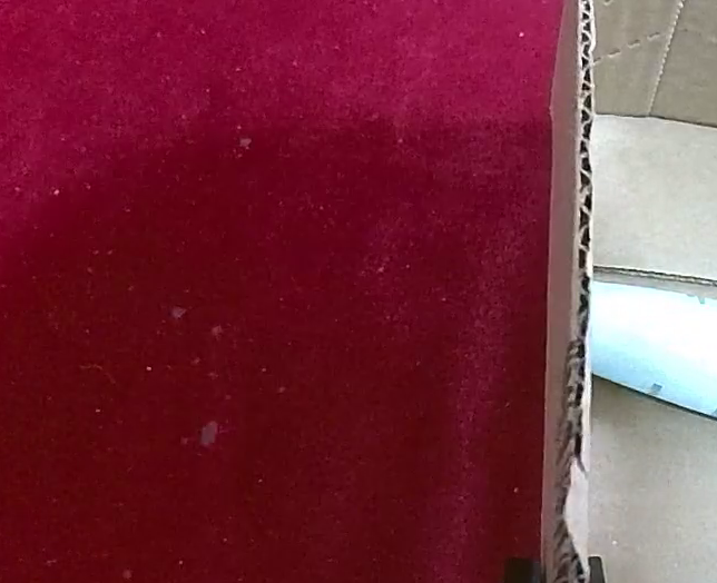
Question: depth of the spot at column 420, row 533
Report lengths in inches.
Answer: 5in.

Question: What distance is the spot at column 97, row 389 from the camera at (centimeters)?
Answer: 17cm.

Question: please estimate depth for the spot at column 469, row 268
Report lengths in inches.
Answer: 6in.

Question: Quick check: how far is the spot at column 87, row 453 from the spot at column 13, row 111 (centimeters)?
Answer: 17cm.

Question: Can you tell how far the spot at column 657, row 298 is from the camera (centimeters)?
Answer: 13cm.

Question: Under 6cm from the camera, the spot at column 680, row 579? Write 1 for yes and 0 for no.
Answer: 0

